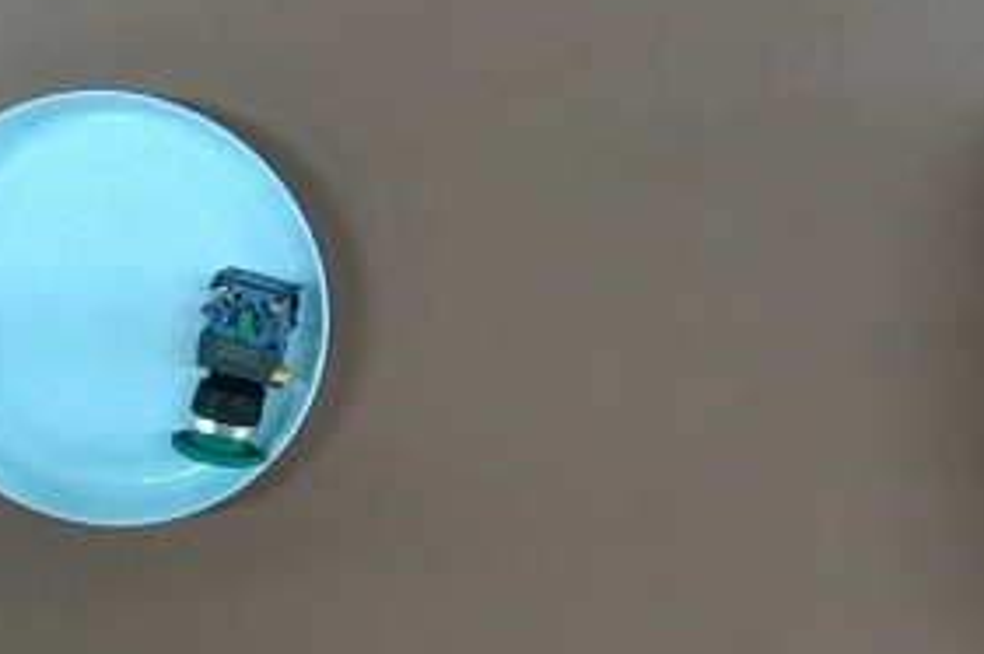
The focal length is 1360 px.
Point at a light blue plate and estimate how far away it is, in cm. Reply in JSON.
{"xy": [64, 239], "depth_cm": 57.4}
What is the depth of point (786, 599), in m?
0.59
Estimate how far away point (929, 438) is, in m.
0.58
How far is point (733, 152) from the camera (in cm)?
56.8
